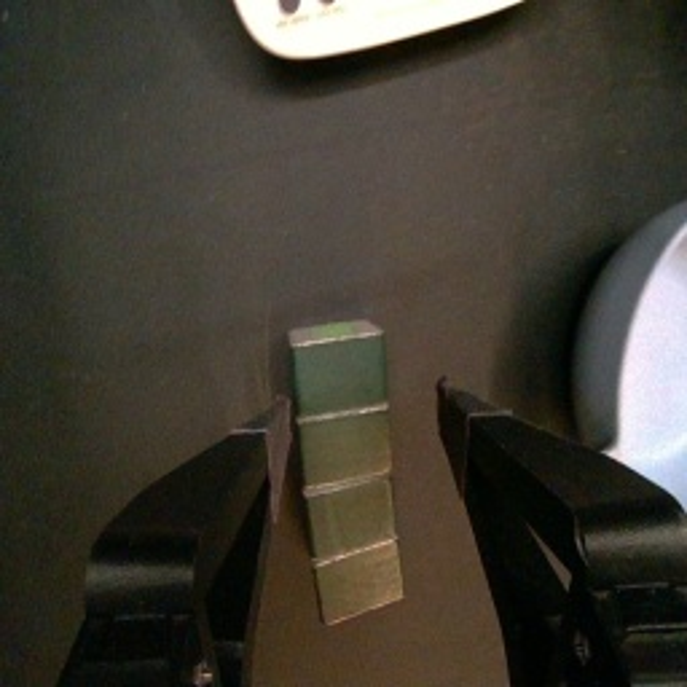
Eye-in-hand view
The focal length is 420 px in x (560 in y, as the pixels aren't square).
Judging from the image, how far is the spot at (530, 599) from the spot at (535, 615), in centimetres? ~0.3 cm.
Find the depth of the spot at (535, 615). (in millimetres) ~101 mm.
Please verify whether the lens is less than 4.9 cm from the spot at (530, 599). No.
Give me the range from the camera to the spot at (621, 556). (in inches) ~2.8 in.
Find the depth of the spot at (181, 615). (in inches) ~2.7 in.
